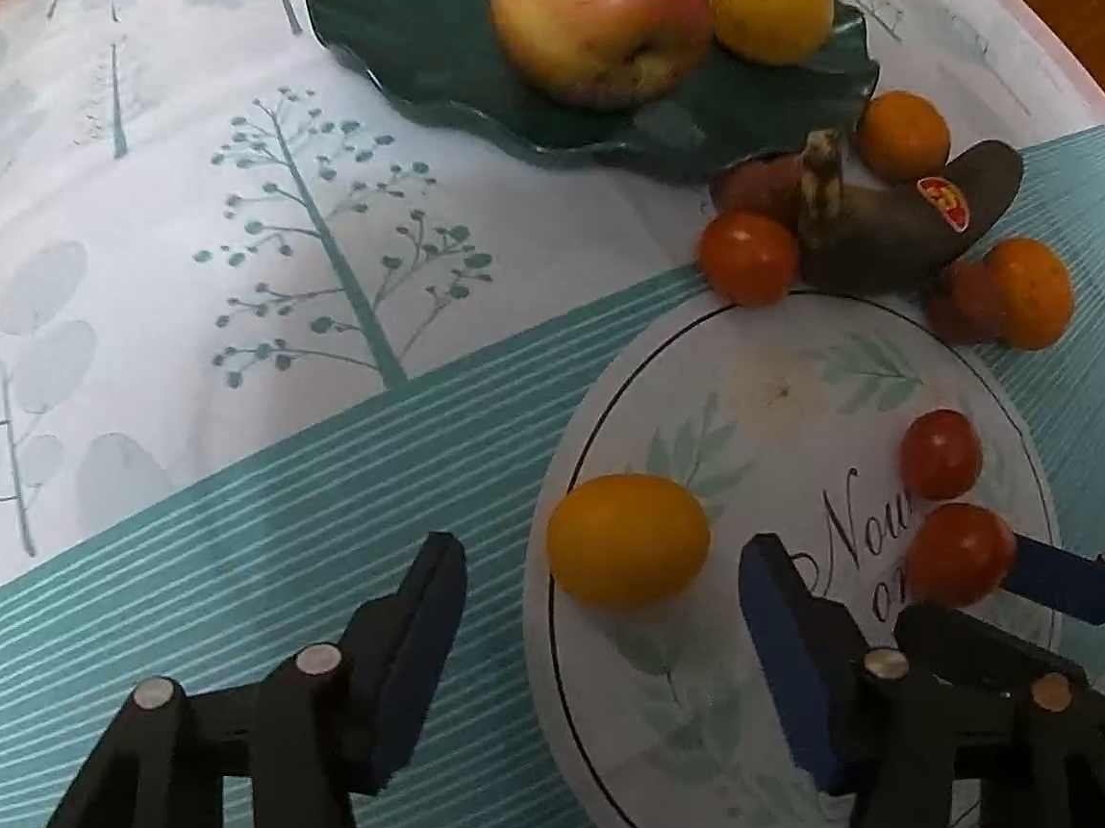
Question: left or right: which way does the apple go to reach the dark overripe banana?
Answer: Right.

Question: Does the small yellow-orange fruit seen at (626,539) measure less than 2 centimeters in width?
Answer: No.

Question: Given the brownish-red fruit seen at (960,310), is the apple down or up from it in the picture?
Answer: Up.

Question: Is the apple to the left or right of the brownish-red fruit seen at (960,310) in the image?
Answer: Left.

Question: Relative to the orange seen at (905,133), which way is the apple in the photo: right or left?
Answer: Left.

